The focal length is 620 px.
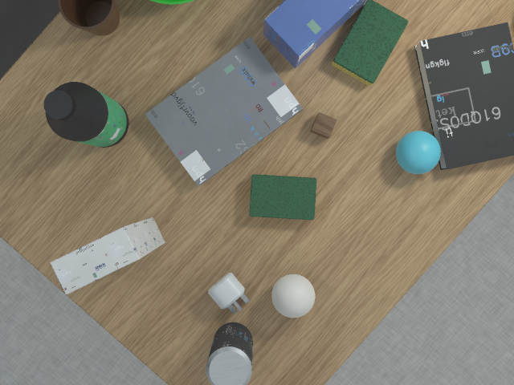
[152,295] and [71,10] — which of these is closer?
[71,10]

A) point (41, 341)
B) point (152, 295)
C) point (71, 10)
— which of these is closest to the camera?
point (71, 10)

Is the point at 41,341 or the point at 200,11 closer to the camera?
the point at 200,11

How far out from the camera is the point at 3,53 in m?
1.011

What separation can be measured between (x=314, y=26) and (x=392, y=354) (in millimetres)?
1249

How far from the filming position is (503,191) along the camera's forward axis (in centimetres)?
175.8

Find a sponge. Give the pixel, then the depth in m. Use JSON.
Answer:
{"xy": [369, 42], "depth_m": 0.807}

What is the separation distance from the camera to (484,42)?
806 millimetres

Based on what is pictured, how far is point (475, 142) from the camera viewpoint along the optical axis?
2.651 feet

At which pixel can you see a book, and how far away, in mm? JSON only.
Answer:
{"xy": [224, 111], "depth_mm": 812}

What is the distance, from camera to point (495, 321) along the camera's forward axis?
1.764 metres

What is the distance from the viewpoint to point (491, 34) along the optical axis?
0.806 metres

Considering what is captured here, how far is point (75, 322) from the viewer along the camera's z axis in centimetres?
176.5

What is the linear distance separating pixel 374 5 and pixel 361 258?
13.21 inches

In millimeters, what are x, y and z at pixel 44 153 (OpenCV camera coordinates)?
(-287, -53, 838)

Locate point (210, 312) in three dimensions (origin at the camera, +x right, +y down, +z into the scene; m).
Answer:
(-0.063, 0.163, 0.841)

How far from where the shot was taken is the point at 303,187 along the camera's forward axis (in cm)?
81.3

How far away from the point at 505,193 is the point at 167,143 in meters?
1.255

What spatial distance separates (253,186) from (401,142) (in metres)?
0.200
